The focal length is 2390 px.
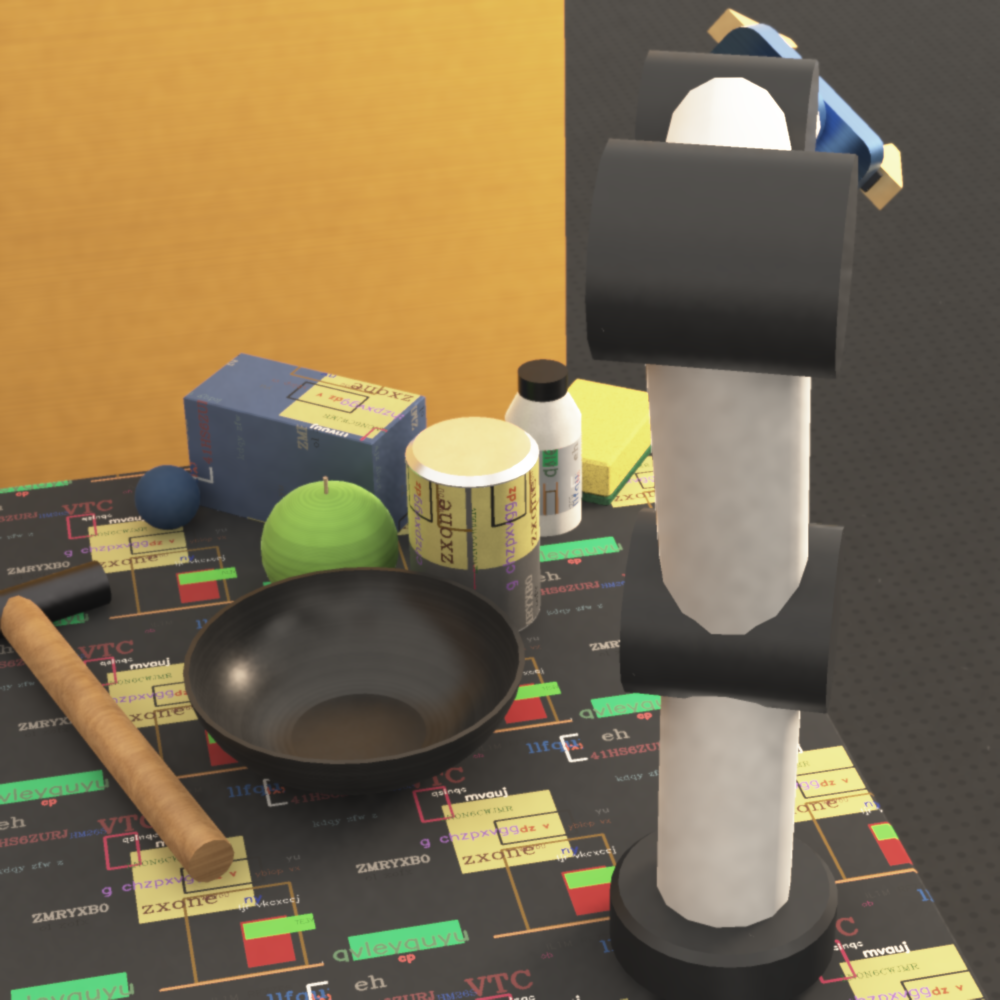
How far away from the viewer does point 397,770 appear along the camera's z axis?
1183 millimetres

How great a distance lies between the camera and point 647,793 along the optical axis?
123.3cm

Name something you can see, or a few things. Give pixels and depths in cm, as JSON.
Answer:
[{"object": "bowl", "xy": [354, 678], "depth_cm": 131.6}, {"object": "box", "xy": [296, 436], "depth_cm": 142.0}]

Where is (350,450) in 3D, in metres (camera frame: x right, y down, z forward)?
(-0.088, -0.029, 1.405)

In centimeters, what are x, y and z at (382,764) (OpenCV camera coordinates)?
(-5.8, 13.1, 117.8)

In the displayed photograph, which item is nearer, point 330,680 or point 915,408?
point 330,680

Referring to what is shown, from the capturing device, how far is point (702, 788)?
1055mm

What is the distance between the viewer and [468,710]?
1.278 meters

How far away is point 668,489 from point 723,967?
0.837 feet

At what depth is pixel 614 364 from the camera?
3590 mm

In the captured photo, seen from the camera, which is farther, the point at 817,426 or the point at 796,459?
the point at 817,426

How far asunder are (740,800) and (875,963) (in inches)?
5.05

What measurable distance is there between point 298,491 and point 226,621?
0.346ft

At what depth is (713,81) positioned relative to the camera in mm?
1219

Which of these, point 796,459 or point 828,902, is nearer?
point 796,459

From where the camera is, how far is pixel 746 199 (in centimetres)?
82.5

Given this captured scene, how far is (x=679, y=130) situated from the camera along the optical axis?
3.514ft

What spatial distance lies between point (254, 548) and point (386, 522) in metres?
0.120
